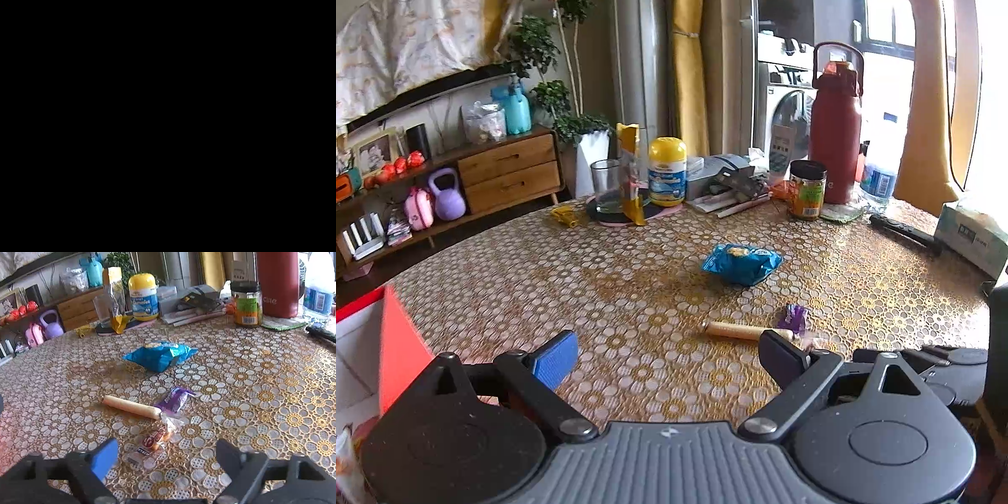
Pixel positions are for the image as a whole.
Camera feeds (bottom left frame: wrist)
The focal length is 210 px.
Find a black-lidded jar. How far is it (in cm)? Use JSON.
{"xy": [246, 304], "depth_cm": 33.6}
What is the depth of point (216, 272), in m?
1.304
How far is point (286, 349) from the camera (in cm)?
28.9
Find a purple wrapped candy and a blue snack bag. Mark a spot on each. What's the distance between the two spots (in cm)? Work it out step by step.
Purple wrapped candy: at (175, 400), depth ≈ 22.1 cm
Blue snack bag: at (161, 355), depth ≈ 26.1 cm
Difference in the image plane ≈ 5.7 cm
Depth difference = 26.1 - 22.1 = 4.0 cm
Distance = √(difference in the image plane² + depth difference²) = √(5.7² + 4.0²) = 7.0 cm
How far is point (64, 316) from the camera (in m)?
1.352
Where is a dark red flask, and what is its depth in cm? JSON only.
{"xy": [277, 264], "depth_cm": 32.3}
